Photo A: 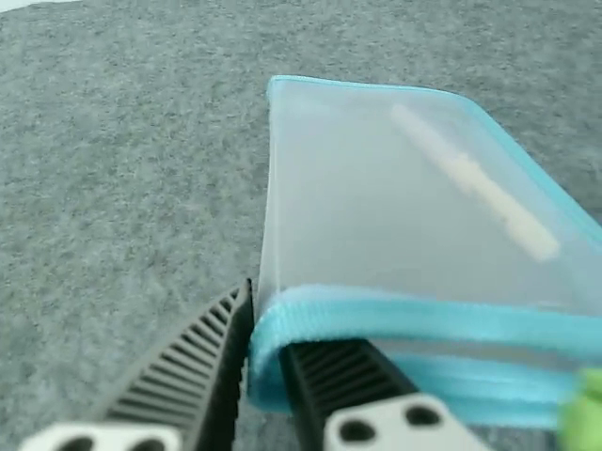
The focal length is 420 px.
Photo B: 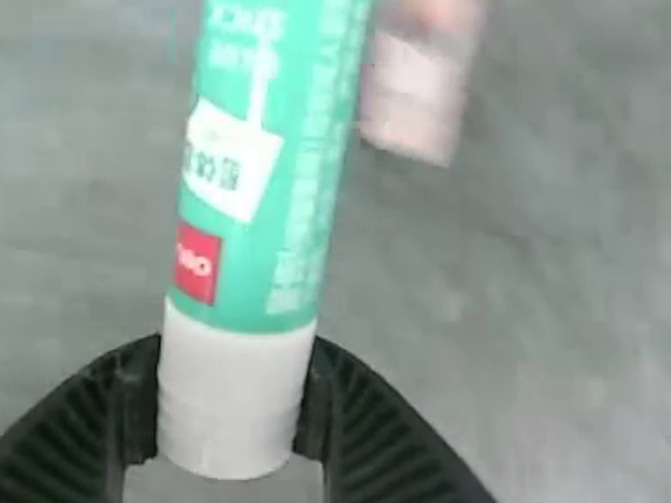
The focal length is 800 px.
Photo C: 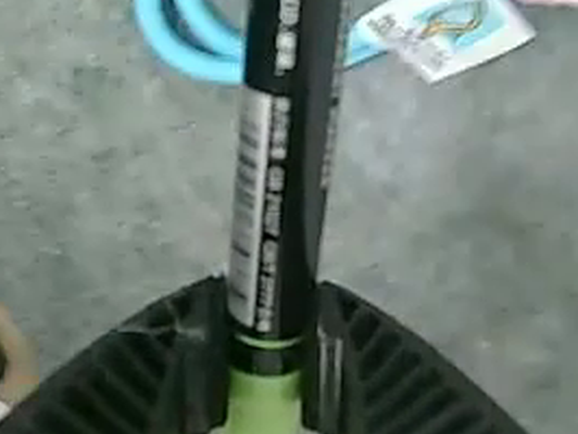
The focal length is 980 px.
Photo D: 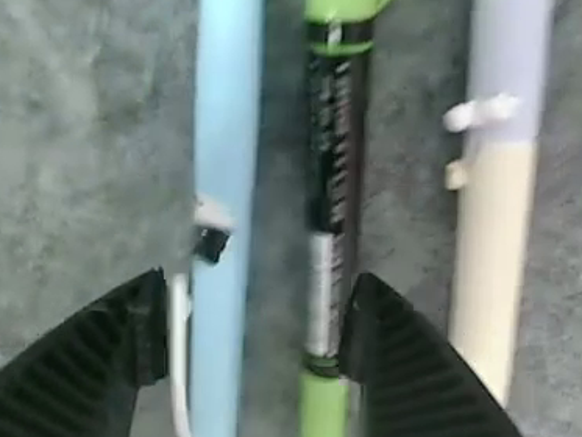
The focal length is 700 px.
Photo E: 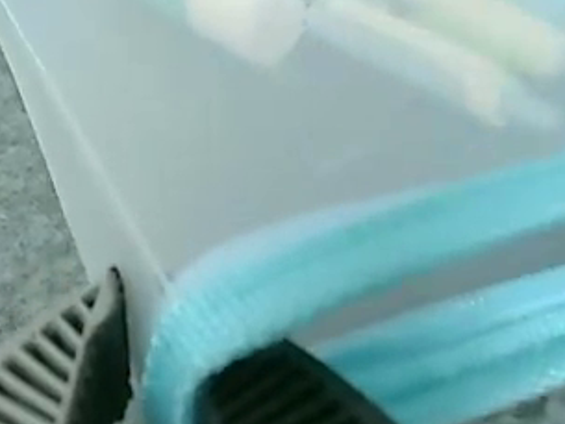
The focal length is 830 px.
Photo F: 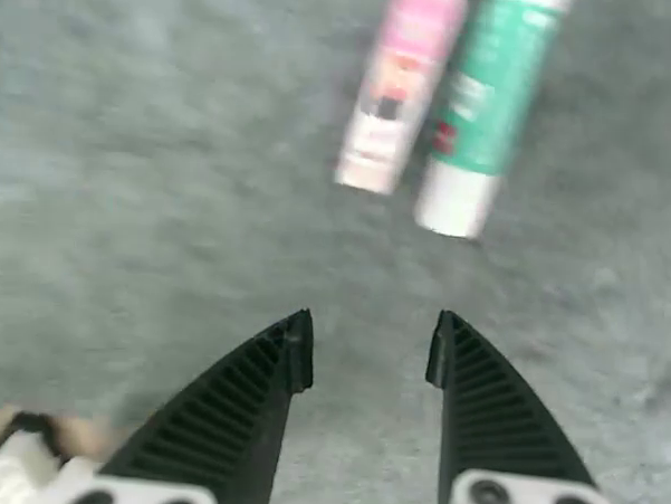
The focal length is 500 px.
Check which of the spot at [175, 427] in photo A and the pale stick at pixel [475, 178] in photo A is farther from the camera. The pale stick at pixel [475, 178] in photo A.
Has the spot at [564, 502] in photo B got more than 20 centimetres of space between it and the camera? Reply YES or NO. YES.
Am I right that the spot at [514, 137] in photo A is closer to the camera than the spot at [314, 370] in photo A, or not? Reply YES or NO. NO.
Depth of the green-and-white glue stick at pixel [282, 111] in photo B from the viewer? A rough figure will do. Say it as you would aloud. Ten centimetres.
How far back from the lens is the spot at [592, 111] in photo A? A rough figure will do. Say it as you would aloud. Twenty-four centimetres.
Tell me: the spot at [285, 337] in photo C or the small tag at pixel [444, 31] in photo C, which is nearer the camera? The spot at [285, 337] in photo C.
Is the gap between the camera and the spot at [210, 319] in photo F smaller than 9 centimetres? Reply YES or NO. NO.
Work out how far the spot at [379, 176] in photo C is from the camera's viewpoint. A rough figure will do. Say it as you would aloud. Twenty-four centimetres.
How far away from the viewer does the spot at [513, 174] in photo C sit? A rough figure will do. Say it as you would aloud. Twenty-four centimetres.
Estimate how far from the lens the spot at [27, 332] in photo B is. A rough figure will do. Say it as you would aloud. Twenty centimetres.
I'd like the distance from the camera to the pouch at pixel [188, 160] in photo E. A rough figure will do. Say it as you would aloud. Eighteen centimetres.
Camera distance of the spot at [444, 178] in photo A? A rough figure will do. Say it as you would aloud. Twenty-two centimetres.
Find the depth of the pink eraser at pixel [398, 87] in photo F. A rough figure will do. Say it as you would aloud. Fifteen centimetres.
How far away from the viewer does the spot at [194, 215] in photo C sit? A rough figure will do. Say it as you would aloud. Twenty-four centimetres.
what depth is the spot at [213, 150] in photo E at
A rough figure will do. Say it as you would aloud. Eighteen centimetres.
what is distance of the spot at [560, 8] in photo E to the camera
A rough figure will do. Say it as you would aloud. Twenty centimetres.
